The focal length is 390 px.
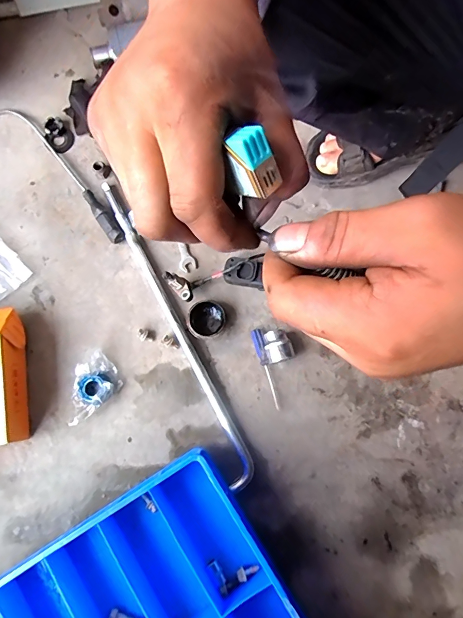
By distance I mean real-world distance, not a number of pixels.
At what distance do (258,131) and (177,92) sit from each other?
0.109 ft

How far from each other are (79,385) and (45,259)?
20.3 centimetres

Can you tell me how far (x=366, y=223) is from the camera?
0.156 m

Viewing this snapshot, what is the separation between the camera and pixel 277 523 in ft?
1.734

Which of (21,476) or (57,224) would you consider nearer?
(21,476)

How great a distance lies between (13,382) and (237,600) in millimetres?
397

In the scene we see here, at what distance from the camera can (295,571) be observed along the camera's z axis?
51.3 centimetres

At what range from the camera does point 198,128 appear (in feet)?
0.497

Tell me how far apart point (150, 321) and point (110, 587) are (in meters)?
0.349

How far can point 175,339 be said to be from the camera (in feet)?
1.900

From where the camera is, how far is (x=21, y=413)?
0.539 m

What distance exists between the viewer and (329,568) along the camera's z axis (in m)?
0.521

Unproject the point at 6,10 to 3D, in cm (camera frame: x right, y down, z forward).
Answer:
(-39.1, -52.0, 68.3)

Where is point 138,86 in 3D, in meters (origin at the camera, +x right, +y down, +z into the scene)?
(-0.036, -0.085, 0.151)

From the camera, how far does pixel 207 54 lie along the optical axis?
14.8cm

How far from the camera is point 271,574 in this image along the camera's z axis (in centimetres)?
46.7

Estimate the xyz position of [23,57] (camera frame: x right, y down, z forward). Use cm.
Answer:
(-35.7, -43.3, 67.5)

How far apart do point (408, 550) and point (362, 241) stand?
21.47 inches

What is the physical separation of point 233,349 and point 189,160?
17.43 inches
